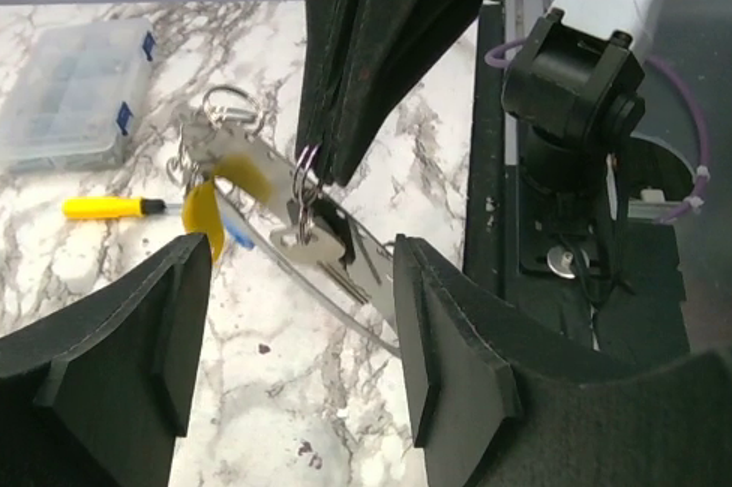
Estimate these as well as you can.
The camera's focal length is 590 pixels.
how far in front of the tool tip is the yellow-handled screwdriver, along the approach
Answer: 242mm
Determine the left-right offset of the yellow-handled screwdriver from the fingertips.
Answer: 220mm left
